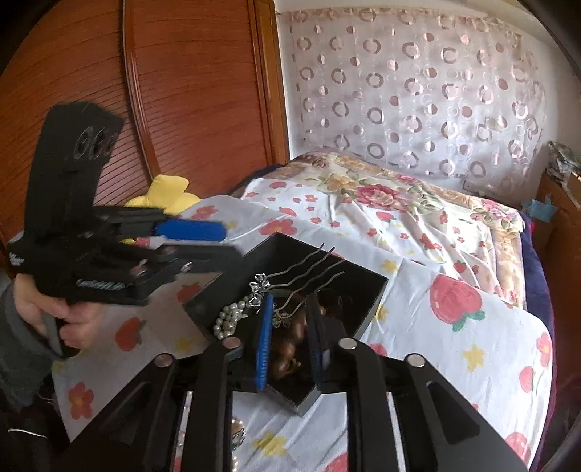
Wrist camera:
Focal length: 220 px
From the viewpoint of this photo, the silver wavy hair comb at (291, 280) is 21.7 centimetres away.
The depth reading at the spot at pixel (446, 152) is 136.1 centimetres.
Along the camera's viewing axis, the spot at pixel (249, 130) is 106.8 centimetres out.
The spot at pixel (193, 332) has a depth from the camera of 21.2 centimetres.
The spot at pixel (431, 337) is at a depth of 17.8 centimetres.
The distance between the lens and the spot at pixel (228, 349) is 7.3 centimetres.
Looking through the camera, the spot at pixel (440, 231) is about 69.8 centimetres away.
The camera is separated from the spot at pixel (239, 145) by 105.8 centimetres.
